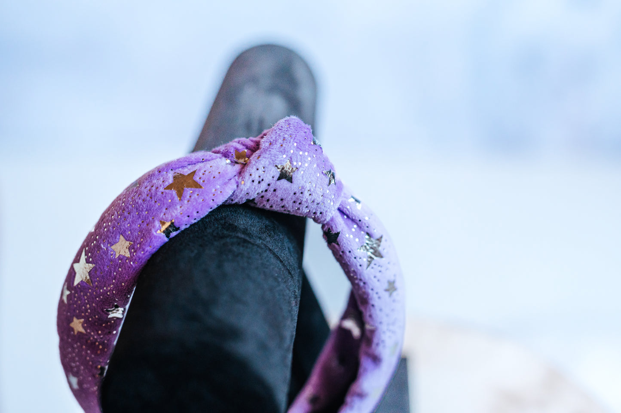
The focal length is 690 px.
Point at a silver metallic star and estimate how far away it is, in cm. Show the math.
Position in the image: (82, 270)
Opposite edges: (82, 280), (83, 249)
Size in pixels = sqrt((83 - 82)**2 + (280 - 249)**2) = 31 px
Real size ~ 1.4 cm
Depth = focal length * real size / size in pixels = 690 * 1.4 / 31 = 31.2 cm
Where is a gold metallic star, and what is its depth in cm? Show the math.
Position in the image: (182, 183)
Opposite edges: (164, 189), (195, 181)
Size in pixels = sqrt((195 - 164)**2 + (189 - 181)**2) = 32 px
Real size ~ 1.3 cm
Depth = focal length * real size / size in pixels = 690 * 1.3 / 32 = 28.0 cm
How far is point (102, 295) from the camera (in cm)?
30.6
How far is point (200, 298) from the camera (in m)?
0.254
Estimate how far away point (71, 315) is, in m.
0.322
